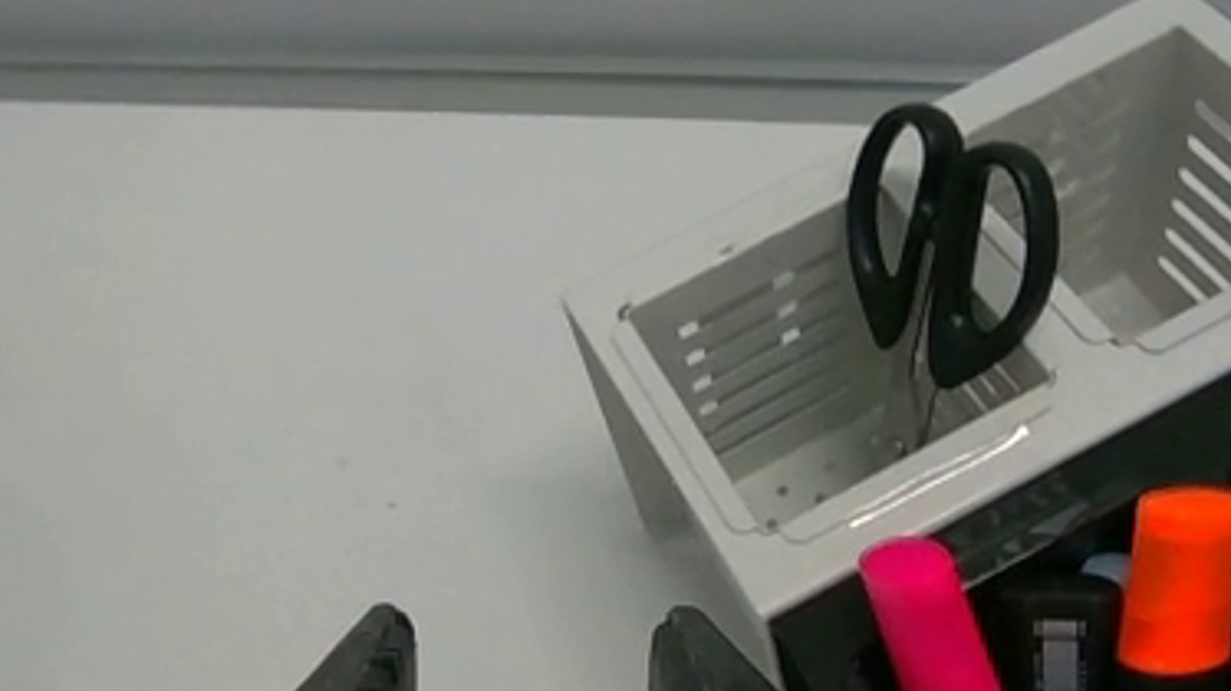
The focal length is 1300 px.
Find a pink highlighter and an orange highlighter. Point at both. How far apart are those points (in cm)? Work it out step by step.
Pink highlighter: at (946, 676), depth ≈ 24.1 cm
Orange highlighter: at (1186, 528), depth ≈ 23.6 cm
Offset across the image ≈ 5.1 cm
Depth offset = 24.1 - 23.6 = 0.5 cm
Total distance = √(offset across the image² + depth offset²) = √(5.1² + 0.5²) = 5.1 cm
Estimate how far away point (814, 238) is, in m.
0.34
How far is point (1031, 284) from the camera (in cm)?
28.1
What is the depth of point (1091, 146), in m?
0.36
